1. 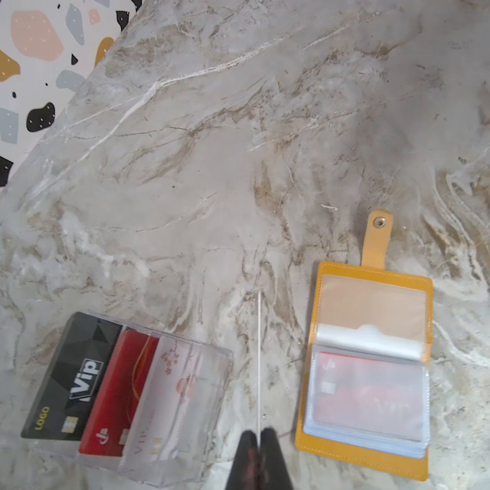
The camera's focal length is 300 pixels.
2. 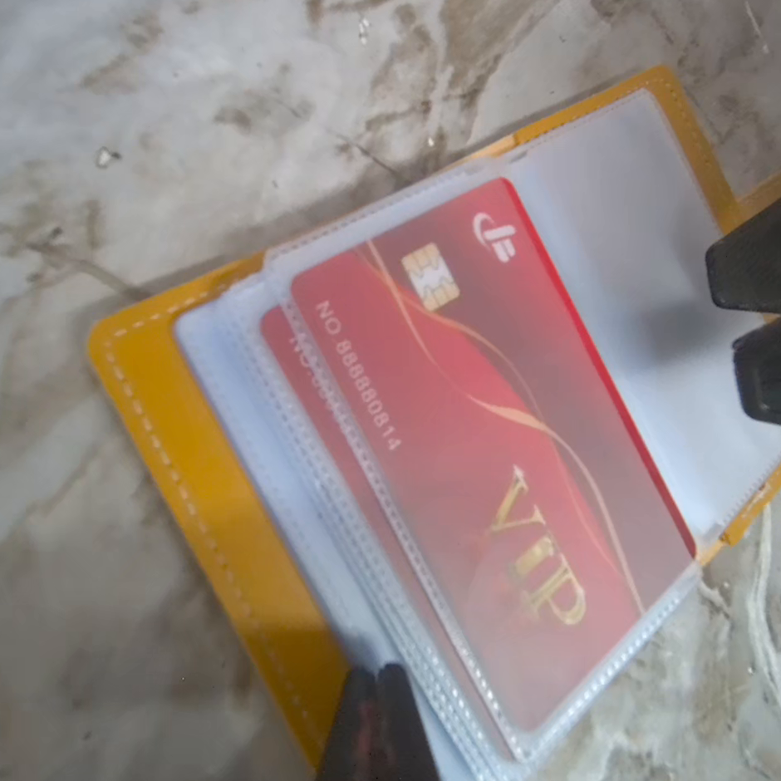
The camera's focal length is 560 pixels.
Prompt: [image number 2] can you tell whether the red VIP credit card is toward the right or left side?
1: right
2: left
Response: 1

